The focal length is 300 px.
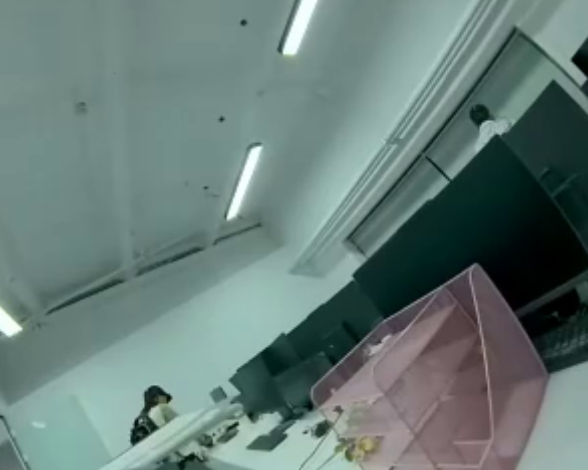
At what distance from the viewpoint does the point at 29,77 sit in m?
1.47

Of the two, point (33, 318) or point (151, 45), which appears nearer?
point (151, 45)

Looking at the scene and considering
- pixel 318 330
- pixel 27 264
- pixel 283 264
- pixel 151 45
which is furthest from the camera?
pixel 283 264

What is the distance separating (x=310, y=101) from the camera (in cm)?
378.9

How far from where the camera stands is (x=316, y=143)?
418.9 centimetres

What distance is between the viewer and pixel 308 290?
4.74 metres

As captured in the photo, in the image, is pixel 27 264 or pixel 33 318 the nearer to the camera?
pixel 27 264

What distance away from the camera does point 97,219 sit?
9.376 ft

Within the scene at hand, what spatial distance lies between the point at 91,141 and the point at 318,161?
9.412 ft

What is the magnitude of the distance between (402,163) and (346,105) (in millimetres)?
920

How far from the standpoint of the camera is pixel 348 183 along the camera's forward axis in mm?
4102

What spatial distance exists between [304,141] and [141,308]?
311.9cm

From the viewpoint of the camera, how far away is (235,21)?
246.5 cm

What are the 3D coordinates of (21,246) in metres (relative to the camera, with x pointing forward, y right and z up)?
(2.222, -2.646, 0.021)

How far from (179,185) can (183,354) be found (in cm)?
210.6

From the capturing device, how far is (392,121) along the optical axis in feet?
11.42

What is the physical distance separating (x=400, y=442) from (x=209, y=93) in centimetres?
311.1

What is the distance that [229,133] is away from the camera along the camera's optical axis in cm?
350.0

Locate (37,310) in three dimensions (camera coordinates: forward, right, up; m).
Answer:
(2.762, -3.126, -0.826)

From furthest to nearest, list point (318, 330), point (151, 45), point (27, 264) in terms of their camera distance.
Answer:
point (27, 264) → point (151, 45) → point (318, 330)

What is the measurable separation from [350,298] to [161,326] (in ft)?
9.49

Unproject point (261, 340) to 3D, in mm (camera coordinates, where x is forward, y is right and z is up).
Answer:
(3906, -384, -1395)

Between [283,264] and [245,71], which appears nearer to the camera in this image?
[245,71]
